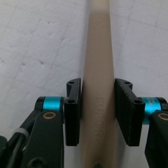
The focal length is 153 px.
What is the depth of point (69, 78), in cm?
11.7
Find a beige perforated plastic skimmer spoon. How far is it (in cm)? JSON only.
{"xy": [97, 80], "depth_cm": 9.2}
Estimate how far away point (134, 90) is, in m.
0.116
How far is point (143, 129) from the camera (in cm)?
9.6
